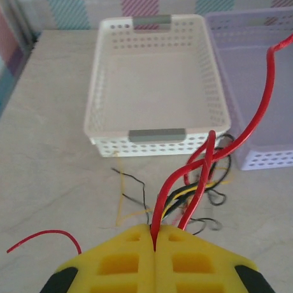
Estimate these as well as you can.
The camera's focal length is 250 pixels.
Between the spot at pixel <73, 150> and the spot at pixel <88, 240>, the one closer to the camera is the spot at pixel <88, 240>.
A straight line from the spot at pixel <176, 114> to the white basket @ <157, 80> would be 9.8 cm long.
Depth-wise, of the spot at pixel <50, 209> and the white basket @ <157, 80>, the nearer is the spot at pixel <50, 209>.
From the lens, the spot at pixel <25, 10> is about 60.8 cm away.
The camera's distance to the spot at pixel <176, 114> comes out to 46.1 cm.
The spot at pixel <268, 157> lies at roughly 35.7 cm from the camera.
The distance from the spot at pixel <73, 150> to the spot at pixel <25, 10> is 41.5 cm.
